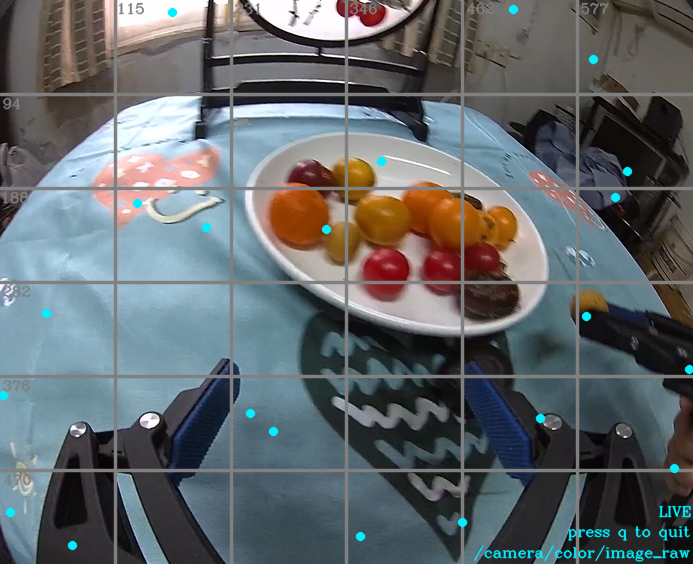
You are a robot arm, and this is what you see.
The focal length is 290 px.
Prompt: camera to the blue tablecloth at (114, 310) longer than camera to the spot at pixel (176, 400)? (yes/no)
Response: Yes

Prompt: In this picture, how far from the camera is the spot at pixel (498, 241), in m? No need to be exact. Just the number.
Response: 0.23

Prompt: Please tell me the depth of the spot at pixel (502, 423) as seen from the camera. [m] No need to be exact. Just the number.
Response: 0.07

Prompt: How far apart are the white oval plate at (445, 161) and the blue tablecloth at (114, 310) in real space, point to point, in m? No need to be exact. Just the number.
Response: 0.35

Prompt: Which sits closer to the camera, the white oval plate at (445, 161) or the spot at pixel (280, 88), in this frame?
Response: white oval plate at (445, 161)

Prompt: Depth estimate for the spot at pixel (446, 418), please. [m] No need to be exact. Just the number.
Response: 0.14

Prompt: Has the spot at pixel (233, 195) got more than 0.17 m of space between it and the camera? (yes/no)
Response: Yes

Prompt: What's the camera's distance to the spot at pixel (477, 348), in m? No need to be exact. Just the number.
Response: 0.15

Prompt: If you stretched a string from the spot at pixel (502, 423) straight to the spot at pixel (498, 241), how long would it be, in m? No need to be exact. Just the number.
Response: 0.19

